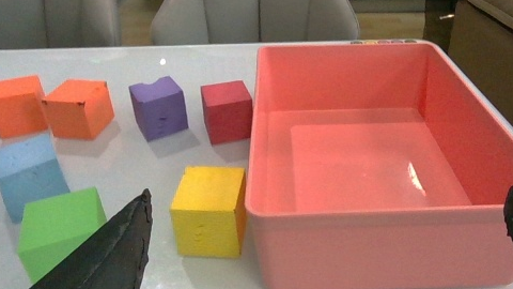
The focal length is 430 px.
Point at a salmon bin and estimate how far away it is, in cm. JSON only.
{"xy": [386, 166], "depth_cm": 52.3}
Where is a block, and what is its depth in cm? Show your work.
Location: (207, 206)
Edge pixels: (208, 167), (208, 256)
Size in the image = 256 − 167 = 89 px
Physical size ≈ 8.4 cm
Distance = focal length × physical size ÷ size in the image = 430 × 8.4 ÷ 89 = 40.6 cm
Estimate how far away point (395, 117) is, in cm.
61.5
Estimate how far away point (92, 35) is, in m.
0.997
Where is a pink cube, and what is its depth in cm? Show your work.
Location: (227, 102)
Edge pixels: (224, 82), (232, 140)
Size in the image = √((232 − 224)² + (140 − 82)²) = 59 px
Physical size ≈ 8.0 cm
Distance = focal length × physical size ÷ size in the image = 430 × 8.0 ÷ 59 = 58.3 cm
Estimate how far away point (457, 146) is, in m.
0.500
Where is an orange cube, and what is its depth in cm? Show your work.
Location: (79, 110)
Edge pixels: (45, 107), (112, 111)
Size in the image = √((112 − 45)² + (111 − 107)²) = 67 px
Physical size ≈ 8.8 cm
Distance = focal length × physical size ÷ size in the image = 430 × 8.8 ÷ 67 = 56.5 cm
